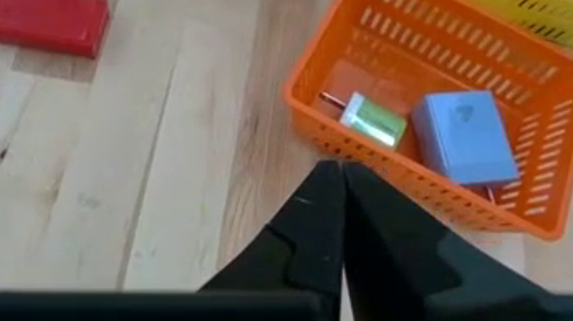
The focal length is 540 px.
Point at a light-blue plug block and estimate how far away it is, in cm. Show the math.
Pixel: (457, 121)
Endpoints: (449, 93), (476, 184)
Span in pixels = sqrt((476 - 449)^2 + (184 - 93)^2) = 95 px
Real span: about 5.4 cm
Depth = focal length * real span / span in pixels = 540 * 5.4 / 95 = 30.7 cm
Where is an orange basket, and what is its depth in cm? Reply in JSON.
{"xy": [406, 45], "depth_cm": 35.1}
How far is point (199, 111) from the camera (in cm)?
31.6
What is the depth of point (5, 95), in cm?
30.0
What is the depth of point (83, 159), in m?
0.292
